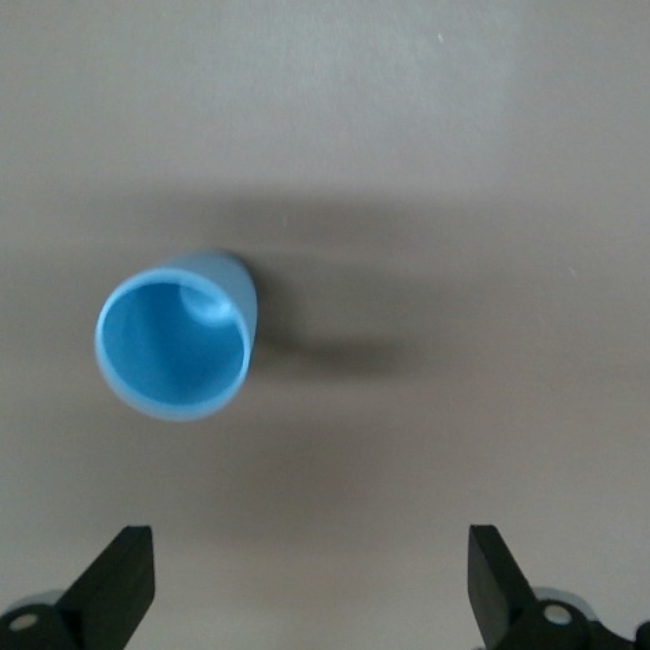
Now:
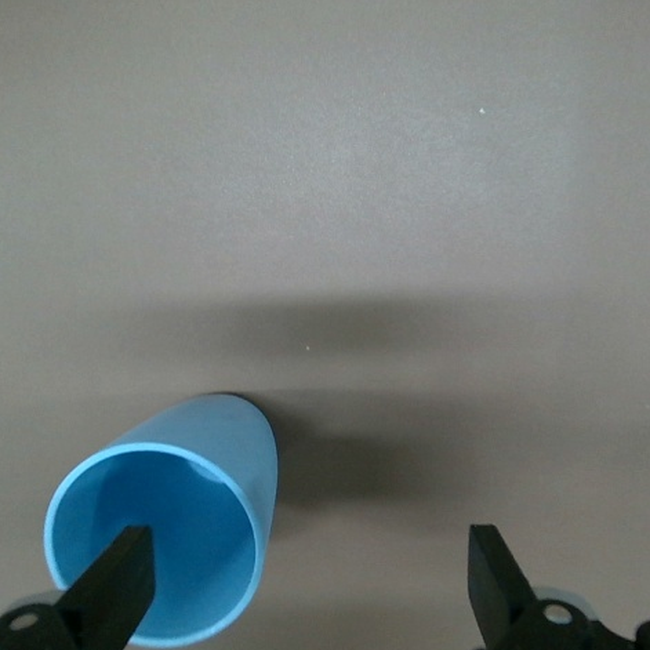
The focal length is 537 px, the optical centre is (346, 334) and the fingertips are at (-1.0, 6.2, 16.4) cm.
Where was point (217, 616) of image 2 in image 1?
[217, 395]
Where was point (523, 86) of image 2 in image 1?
[475, 19]
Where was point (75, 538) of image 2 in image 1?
[114, 339]
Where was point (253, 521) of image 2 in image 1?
[245, 339]
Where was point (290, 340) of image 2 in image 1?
[271, 216]
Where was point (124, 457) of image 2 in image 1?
[152, 287]
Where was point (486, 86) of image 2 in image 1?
[445, 15]
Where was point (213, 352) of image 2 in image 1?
[208, 218]
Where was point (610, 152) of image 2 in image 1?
[539, 84]
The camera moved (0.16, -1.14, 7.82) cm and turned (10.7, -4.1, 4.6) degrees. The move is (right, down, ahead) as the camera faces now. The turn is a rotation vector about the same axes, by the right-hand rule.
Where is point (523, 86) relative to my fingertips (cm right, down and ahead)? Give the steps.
Same point in image 1: (475, 19)
Lens distortion: small
Without the rotation = (475, 19) rotated by (-10.7, 4.1, -4.6) degrees = (483, 128)
Disparity in y = 128 − 86 = 42 px
Pixels from centre = 128 − 334 = -206 px
Depth = (focal length × move down − pixels from centre × move ahead) ÷ disparity = (537 × (-1.14) − (-206) × 7.82) ÷ 42 = (-612.18 − (-1610.92)) ÷ 42 = 998.74 ÷ 42 = 23.8 cm
Right of the camera = (x − centre x) × depth ÷ focal length = (523 − 346) × 23.8 ÷ 537 = 7.8 cm
Down from the camera = (y − centre y) × depth ÷ focal length = (86 − 334) × 23.8 ÷ 537 = -11.0 cm
From the fingertips = (right, down, depth) − fingertips = (7.8, -11.0, 23.8) − (-1.0, 6.2, 16.4) = (8.8, -17.2, 7.4) cm
Between the fingers? no
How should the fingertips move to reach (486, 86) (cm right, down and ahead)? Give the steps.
Same point in image 1: (445, 15)
Lens distortion: small
Without the rotation = (445, 15) rotated by (-10.7, 4.1, -4.6) degrees = (455, 128)
Disparity in y = 128 − 86 = 42 px
Pixels from centre = 128 − 334 = -206 px
Depth = (focal length × move down − pixels from centre × move ahead) ÷ disparity = (537 × (-1.14) − (-206) × 7.82) ÷ 42 = (-612.18 − (-1610.92)) ÷ 42 = 998.74 ÷ 42 = 23.8 cm
Right of the camera = (x − centre x) × depth ÷ focal length = (486 − 346) × 23.8 ÷ 537 = 6.2 cm
Down from the camera = (y − centre y) × depth ÷ focal length = (86 − 334) × 23.8 ÷ 537 = -11.0 cm
From the fingertips = (right, down, depth) − fingertips = (6.2, -11.0, 23.8) − (-1.0, 6.2, 16.4) = (7.2, -17.2, 7.4) cm
Between the fingers? no
